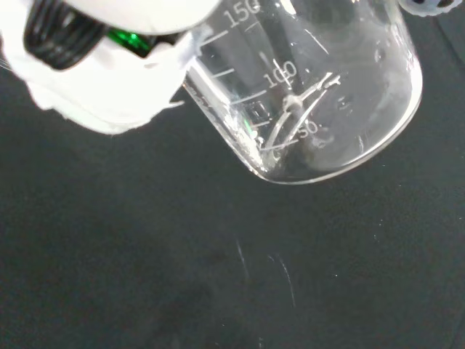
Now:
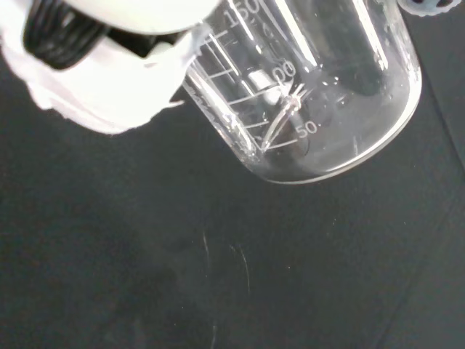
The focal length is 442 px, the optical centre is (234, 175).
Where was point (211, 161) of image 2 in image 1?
[238, 168]
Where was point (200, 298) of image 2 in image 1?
[241, 313]
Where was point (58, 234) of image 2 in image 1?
[85, 255]
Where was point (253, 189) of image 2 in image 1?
[286, 194]
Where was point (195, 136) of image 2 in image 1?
[218, 144]
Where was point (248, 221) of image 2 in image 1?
[285, 228]
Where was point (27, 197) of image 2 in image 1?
[51, 219]
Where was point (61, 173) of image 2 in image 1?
[83, 193]
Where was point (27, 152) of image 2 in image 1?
[47, 174]
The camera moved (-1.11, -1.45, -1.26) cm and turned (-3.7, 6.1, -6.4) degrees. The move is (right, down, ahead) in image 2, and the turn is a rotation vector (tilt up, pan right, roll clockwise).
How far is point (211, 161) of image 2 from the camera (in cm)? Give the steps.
In image 1: (238, 168)
Lens distortion: small
Corrected for the turn = (238, 168) rotated by (3.7, -6.1, 6.4) degrees = (193, 137)
Disparity in y = 137 − 161 = -24 px
Pixels from centre = 137 − 175 = -38 px
Depth = (focal length × move down − pixels from centre × move ahead) ÷ disparity = (442 × (-1.45) − (-38) × (-1.26)) ÷ (-24) = (-640.9 − 47.88) ÷ (-24) = -688.78 ÷ (-24) = 28.7 cm
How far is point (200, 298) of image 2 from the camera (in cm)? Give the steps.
In image 1: (241, 313)
Lens distortion: small
Corrected for the turn = (241, 313) rotated by (3.7, -6.1, 6.4) degrees = (181, 280)
Disparity in x = 181 − 200 = -19 px
Pixels from centre = 181 − 234 = -53 px
Depth = (focal length × move right − pixels from centre × move ahead) ÷ disparity = (442 × (-1.11) − (-53) × (-1.26)) ÷ (-19) = (-490.62 − 66.78) ÷ (-19) = -557.4 ÷ (-19) = 29.3 cm
